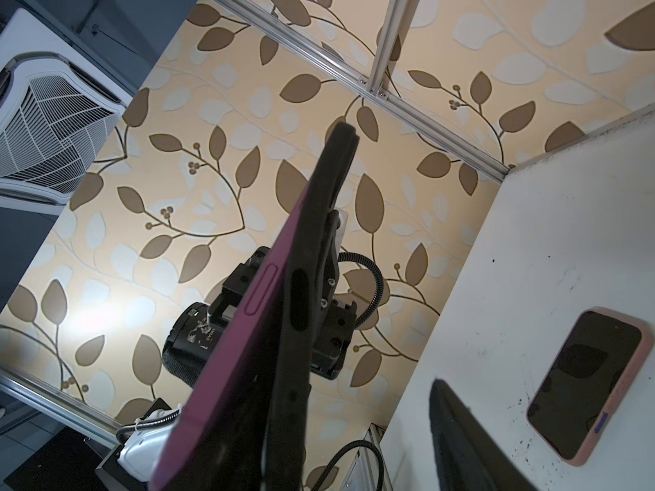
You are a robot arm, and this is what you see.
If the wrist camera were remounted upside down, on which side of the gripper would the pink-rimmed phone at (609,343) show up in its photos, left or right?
Left.
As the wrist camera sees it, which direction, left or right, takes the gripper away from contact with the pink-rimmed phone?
Left.
